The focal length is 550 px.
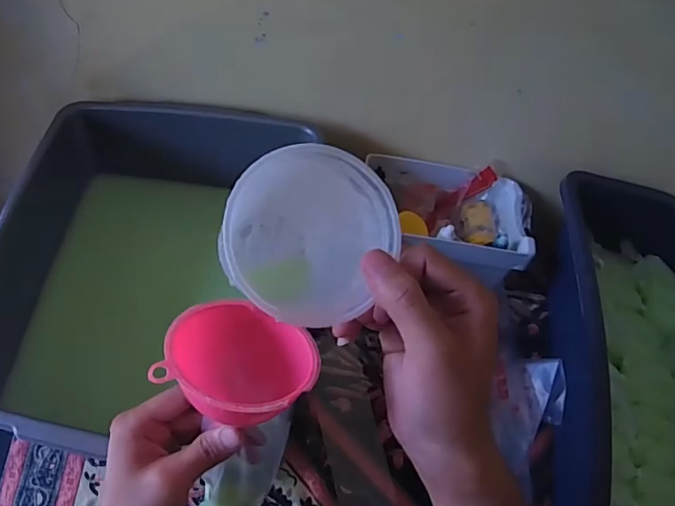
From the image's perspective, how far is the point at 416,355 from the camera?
0.836ft

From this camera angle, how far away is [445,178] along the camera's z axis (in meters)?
0.657

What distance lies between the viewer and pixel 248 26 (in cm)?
51.4

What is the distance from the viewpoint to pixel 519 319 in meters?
0.638

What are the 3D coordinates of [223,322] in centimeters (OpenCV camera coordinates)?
(-6.4, 3.9, 29.9)

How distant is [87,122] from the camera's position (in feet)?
1.848

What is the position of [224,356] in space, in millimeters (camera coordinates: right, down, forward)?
(-64, 58, 298)

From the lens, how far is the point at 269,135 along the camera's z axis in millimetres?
581

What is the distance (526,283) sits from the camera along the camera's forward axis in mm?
667

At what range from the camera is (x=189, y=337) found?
0.918ft

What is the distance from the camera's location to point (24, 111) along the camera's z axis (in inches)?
22.84

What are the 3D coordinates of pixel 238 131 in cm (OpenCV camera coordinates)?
(-10.1, -13.3, 57.5)
